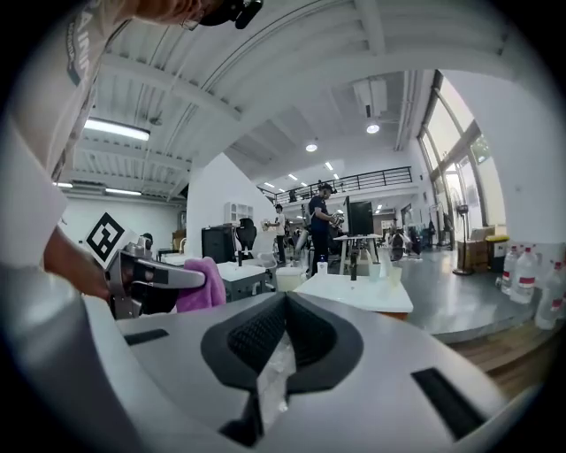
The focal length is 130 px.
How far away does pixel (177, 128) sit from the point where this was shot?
5.1 feet
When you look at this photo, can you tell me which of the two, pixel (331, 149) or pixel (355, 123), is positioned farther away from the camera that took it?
pixel (331, 149)
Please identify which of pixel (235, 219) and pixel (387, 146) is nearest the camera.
pixel (235, 219)
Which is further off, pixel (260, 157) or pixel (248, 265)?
pixel (260, 157)
